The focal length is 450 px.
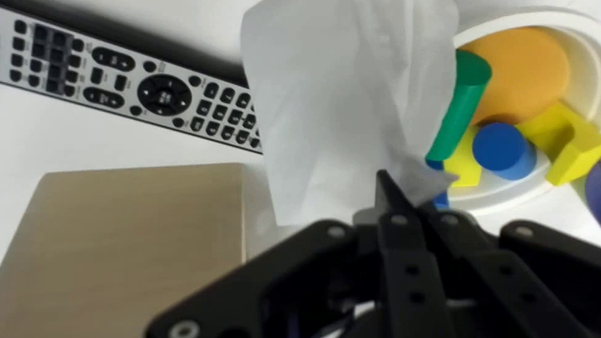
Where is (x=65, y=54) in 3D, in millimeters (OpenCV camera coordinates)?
(-121, -59, 236)

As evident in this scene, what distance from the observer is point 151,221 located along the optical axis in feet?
0.930

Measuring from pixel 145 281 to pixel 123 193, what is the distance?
0.223 ft

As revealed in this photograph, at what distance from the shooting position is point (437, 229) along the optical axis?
124 millimetres

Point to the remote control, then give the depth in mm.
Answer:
(107, 72), 246 mm

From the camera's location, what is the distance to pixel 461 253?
0.355 feet

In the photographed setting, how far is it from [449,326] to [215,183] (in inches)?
9.64

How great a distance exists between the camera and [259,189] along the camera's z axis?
36.2 centimetres

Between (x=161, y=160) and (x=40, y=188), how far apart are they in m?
0.076

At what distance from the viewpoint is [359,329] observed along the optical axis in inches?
3.56

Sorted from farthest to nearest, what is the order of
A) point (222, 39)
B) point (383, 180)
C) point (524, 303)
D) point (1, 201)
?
1. point (1, 201)
2. point (222, 39)
3. point (383, 180)
4. point (524, 303)

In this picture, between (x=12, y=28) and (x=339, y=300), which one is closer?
(x=339, y=300)

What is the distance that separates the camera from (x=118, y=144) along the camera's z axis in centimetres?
31.0

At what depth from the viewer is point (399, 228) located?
0.404ft

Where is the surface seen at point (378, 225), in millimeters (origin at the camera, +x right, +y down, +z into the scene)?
(22, 16, 126)

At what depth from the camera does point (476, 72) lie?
0.229 m

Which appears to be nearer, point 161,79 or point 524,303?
point 524,303

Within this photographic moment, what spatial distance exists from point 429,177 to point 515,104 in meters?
0.161
